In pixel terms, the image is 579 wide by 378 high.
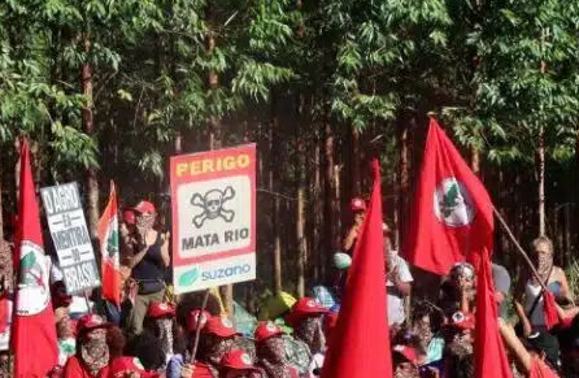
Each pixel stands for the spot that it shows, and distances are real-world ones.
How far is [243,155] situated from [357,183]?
11.2m

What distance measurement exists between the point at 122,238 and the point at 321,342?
590cm

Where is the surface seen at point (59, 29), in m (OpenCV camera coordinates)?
(-2.11, -1.47, 14.47)

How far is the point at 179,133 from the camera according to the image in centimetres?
1693

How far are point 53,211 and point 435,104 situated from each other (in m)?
8.53

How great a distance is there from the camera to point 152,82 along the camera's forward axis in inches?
643

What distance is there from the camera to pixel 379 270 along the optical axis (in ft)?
23.8

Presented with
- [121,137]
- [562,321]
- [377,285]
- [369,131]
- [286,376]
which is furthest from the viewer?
[369,131]

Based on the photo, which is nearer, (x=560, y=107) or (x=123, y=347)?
(x=123, y=347)

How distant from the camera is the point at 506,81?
1784 centimetres

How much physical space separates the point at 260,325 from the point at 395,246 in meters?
13.0

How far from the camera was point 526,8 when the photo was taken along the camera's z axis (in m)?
17.7

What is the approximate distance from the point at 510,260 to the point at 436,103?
618cm

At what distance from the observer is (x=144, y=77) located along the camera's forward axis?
16.6 metres

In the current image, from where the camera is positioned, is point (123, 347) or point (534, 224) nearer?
point (123, 347)

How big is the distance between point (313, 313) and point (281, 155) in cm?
1305

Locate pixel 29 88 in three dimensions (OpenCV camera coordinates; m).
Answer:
(-2.29, -0.88, 13.83)

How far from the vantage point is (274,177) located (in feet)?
75.6

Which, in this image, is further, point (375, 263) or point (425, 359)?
point (425, 359)

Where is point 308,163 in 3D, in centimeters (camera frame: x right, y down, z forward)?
(27, -37, 2268)

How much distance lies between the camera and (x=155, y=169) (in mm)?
16439

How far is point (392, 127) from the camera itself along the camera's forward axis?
22.8m

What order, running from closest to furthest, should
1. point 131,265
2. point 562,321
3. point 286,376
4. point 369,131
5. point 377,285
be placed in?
point 377,285
point 286,376
point 562,321
point 131,265
point 369,131
